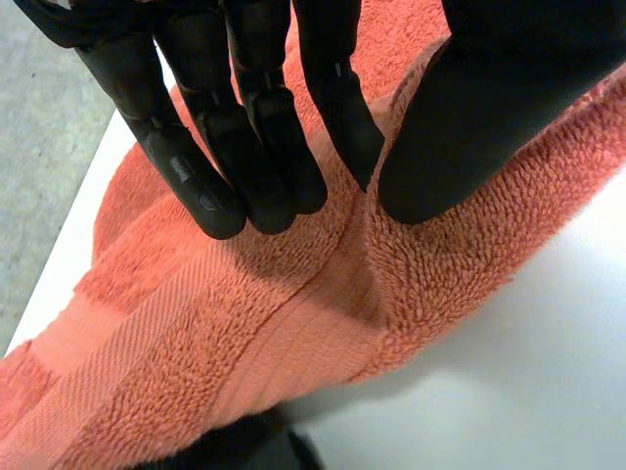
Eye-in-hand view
The camera sees point 46,261 at a depth of 45.2 centimeters.
From the lens, point 534,347 is about 11.1 centimeters away.
The z-distance from the camera to point 21,119 is 42.0 centimeters.
